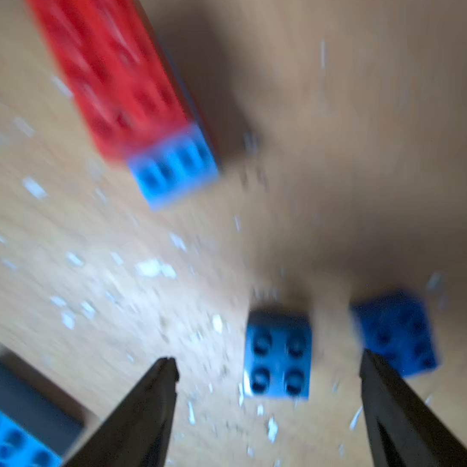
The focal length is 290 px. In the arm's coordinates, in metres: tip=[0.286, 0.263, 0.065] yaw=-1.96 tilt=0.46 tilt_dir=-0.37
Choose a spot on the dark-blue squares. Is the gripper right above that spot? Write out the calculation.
Dark-blue squares: at (276, 355)
Spot straight below the gripper: (261, 320)
Offset right in the image ≈ 0.007 m
Offset up in the image ≈ -0.014 m
Image right, in the arm's axes = (cos(yaw), sin(yaw)) = (cos(-1.96), sin(-1.96)) = (-0.379, -0.925)
Image up, in the arm's axes = (-sin(yaw), cos(yaw)) = (0.925, -0.379)
Move = offset right · image right + offset up · image up = 0.007 · (-0.379, -0.925) + (-0.014) · (0.925, -0.379) = (-0.016, -0.001) m
Target = tip + move = (0.286, 0.263) + (-0.016, -0.001) = (0.270, 0.262) m
Distance to move = √((-0.016)² + (-0.001)²) = 0.016 m
Lined up (within 0.02 m)? 0.016 < 0.02, so yes
